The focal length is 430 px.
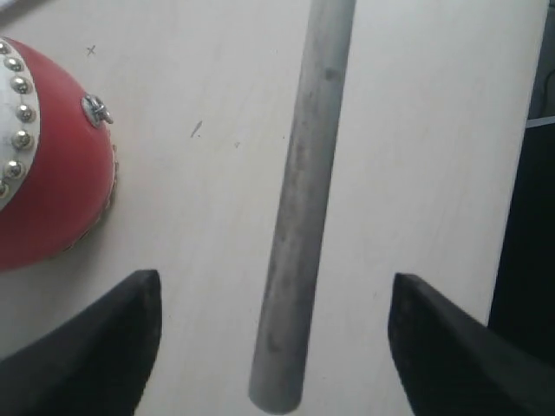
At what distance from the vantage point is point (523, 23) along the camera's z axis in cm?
30.0

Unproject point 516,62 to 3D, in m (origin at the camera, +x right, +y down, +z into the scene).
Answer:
(0.164, -0.086, 0.294)

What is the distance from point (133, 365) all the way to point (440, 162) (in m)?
0.241

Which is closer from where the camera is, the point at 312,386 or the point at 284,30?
the point at 312,386

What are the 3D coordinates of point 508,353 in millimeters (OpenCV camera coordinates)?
(43, 30, 79)

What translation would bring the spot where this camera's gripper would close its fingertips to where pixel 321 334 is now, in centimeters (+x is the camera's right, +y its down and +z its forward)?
(2.7, 5.9, 14.9)

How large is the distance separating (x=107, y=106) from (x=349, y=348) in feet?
0.784

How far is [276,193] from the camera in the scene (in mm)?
291

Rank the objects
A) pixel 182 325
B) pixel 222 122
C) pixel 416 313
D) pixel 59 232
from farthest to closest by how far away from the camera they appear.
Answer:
pixel 222 122
pixel 182 325
pixel 59 232
pixel 416 313

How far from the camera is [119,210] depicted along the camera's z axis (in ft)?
0.979

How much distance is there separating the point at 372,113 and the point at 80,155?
0.188 metres

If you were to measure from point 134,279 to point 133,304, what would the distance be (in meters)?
0.011

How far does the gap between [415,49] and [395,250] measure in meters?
0.143

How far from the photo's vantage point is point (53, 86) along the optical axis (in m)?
0.230

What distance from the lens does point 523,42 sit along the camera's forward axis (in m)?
0.297

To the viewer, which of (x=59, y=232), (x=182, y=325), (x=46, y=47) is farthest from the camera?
(x=46, y=47)

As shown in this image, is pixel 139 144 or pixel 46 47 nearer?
pixel 139 144

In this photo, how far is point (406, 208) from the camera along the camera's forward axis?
11.04 inches

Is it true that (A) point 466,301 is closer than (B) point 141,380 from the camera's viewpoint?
No

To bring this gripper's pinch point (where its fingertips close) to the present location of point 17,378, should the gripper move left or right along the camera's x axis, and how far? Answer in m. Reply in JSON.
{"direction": "left", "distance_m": 0.041}

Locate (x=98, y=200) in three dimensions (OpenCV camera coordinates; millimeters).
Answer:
(-109, 7, 265)

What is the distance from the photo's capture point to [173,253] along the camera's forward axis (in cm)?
28.8

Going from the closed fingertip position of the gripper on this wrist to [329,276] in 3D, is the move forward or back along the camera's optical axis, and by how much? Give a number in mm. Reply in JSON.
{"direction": "forward", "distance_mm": 156}

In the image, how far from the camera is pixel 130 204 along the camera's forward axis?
0.980 ft

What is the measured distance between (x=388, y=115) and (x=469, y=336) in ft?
0.751

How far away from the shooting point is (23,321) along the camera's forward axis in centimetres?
28.8

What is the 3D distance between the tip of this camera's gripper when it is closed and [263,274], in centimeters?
16.3
